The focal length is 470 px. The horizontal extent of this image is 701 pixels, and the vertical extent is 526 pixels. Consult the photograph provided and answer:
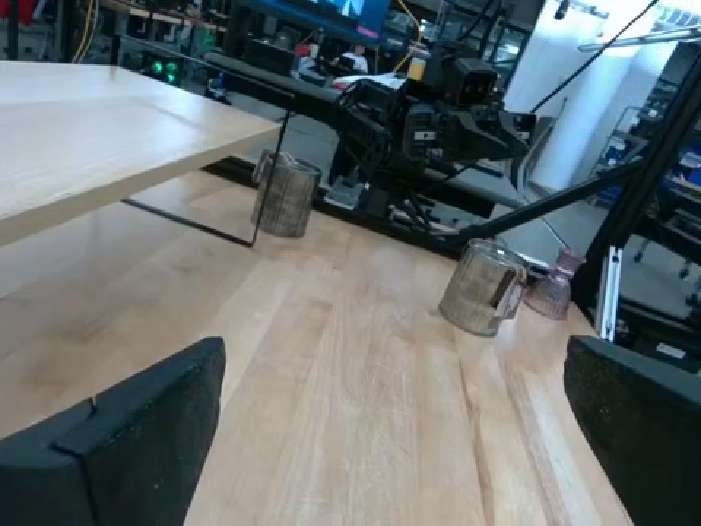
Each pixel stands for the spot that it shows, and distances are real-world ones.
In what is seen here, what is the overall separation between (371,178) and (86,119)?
49.3cm

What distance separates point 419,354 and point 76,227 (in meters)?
0.37

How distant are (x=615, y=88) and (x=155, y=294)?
16.500 feet

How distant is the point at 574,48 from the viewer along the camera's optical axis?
4.43 meters

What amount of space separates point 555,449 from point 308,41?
1055 mm

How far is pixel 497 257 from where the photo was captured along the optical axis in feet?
1.72

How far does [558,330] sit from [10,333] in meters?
0.60

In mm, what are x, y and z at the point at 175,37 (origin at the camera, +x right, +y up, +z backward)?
(-1714, 2214, -4618)

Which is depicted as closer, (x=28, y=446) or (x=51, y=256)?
(x=28, y=446)

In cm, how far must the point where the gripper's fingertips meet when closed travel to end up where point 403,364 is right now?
34.6

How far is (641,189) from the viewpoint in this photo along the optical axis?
697mm

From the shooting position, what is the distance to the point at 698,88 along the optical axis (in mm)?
640

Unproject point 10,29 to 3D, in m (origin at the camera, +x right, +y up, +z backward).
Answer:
(-2.711, 1.858, -3.726)

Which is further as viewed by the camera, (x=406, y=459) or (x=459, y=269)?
(x=459, y=269)

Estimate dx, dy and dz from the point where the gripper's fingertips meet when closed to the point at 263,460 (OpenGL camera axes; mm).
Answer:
(-63, -104, -184)

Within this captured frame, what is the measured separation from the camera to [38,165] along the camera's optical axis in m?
0.22

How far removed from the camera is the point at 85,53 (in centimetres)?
396.1

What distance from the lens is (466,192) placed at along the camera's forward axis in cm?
106.0

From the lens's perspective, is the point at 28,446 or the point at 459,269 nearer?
the point at 28,446

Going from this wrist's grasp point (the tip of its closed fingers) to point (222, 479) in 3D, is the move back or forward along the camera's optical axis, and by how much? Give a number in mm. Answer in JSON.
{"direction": "forward", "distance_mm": 162}

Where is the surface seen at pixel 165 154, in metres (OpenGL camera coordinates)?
(-0.116, 0.068, -0.294)

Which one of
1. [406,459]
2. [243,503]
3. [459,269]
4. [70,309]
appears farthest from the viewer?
[459,269]

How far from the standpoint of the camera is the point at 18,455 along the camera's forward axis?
0.06 metres

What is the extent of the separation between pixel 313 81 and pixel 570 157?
4.21 meters

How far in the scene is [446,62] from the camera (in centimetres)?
60.5

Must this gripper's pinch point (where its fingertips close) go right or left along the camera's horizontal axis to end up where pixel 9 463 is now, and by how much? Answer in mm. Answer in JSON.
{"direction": "left", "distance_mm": 50}

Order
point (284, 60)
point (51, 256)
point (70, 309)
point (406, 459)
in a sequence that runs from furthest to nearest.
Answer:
point (284, 60), point (51, 256), point (70, 309), point (406, 459)
